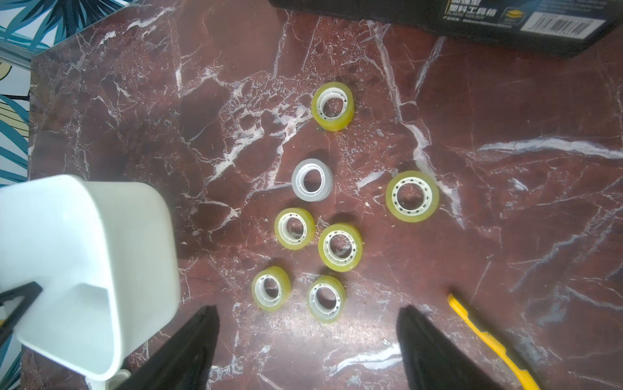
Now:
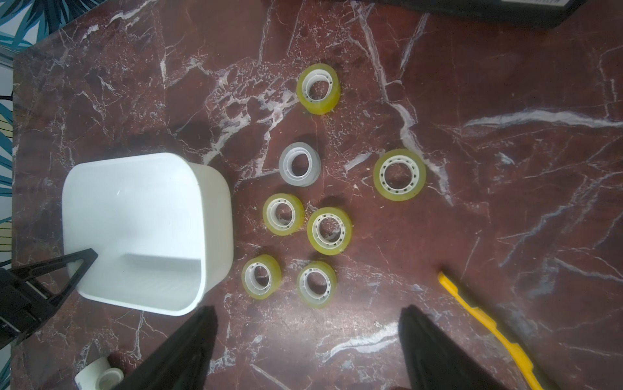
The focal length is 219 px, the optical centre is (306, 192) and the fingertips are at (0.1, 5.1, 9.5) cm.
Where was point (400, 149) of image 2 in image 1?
[413, 171]
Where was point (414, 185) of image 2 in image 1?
[427, 207]
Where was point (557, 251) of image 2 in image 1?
[569, 279]
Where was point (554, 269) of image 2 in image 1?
[565, 297]
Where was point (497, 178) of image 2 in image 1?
[510, 204]
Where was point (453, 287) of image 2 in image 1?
[463, 310]
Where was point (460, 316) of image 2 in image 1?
[468, 339]
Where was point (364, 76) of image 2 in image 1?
[378, 96]
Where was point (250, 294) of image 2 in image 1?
[260, 305]
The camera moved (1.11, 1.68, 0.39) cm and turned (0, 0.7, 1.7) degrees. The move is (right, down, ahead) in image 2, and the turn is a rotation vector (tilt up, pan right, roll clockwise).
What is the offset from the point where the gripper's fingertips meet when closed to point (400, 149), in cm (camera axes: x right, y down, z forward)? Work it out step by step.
Same point in image 1: (413, 171)
Lens distortion: small, but non-square pixels can throw off triangulation
Estimated depth ~ 21.6 cm
Right of the camera ~ 9.2 cm
Down from the camera ~ -3.9 cm
Offset = (right, down, depth) - fingertips = (9.2, -3.9, 21.6) - (0.1, 5.1, 9.5) = (9.1, -9.0, 12.1) cm
Would the fingertips close on that exact spot? no
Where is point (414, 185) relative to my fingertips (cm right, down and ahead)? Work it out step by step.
Same point in image 1: (427, 207)
Lens distortion: small, but non-square pixels can throw off triangulation
Estimated depth ~ 21.0 cm
Right of the camera = (x - centre x) * depth / focal length = (414 - 306) * 21.0 / 219 = 10.4 cm
Down from the camera = (y - centre y) * depth / focal length = (185 - 192) * 21.0 / 219 = -0.7 cm
Offset = (right, down, depth) - fingertips = (10.4, -0.7, 21.0) - (0.1, 5.1, 9.5) = (10.3, -5.8, 11.5) cm
Would the fingertips close on that exact spot? no
